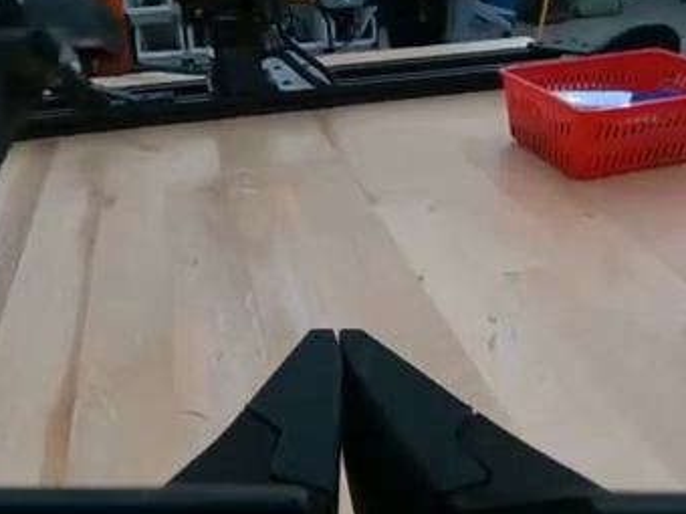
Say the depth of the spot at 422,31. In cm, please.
About 248.4 centimeters
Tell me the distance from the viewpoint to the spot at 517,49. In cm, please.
About 73.7 centimeters
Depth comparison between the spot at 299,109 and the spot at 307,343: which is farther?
The spot at 299,109
